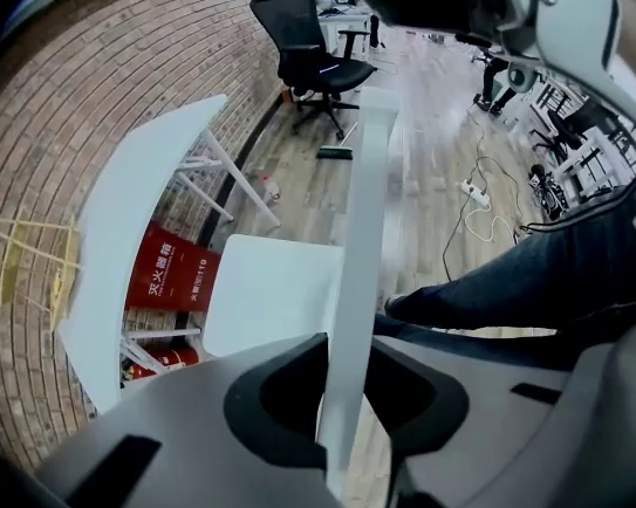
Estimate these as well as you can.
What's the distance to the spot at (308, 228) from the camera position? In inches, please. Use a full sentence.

From the viewpoint of this photo, the spot at (308, 228) is 40.0 inches away.

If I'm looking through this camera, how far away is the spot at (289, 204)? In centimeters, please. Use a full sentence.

Measured from the camera, the spot at (289, 204) is 108.4 centimeters away.

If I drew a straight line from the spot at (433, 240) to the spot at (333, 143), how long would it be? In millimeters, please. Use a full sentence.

The segment joining the spot at (433, 240) and the spot at (333, 143) has a length of 993 millimeters.

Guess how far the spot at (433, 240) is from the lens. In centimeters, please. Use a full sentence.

From the viewpoint of this photo, the spot at (433, 240) is 87.2 centimeters away.

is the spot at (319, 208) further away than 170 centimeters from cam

no

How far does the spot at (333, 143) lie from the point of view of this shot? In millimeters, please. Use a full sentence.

The range from the camera to the spot at (333, 143) is 1195 millimeters.

